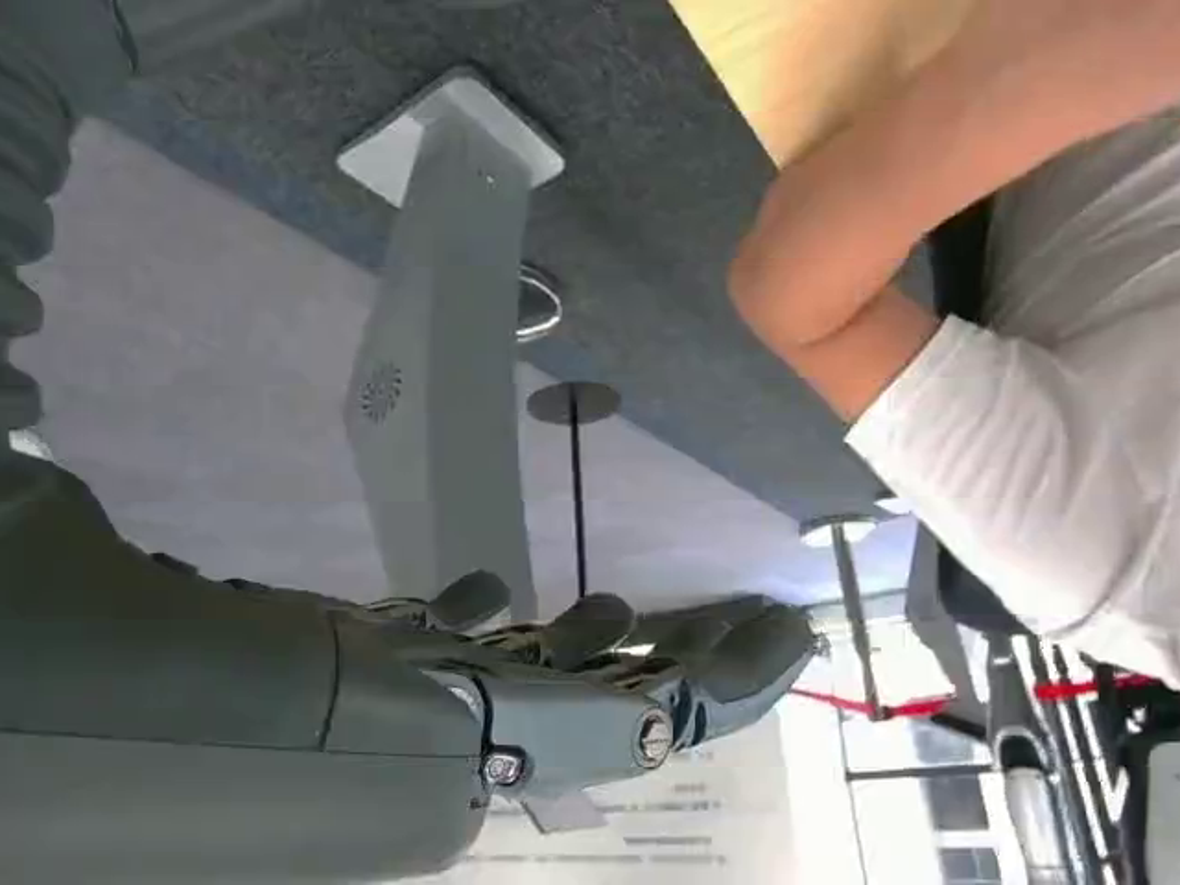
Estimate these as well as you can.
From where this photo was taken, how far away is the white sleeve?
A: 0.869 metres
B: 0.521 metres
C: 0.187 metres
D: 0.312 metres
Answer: B
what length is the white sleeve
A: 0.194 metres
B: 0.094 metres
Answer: A
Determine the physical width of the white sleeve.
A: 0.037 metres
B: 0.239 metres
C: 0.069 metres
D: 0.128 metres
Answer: D
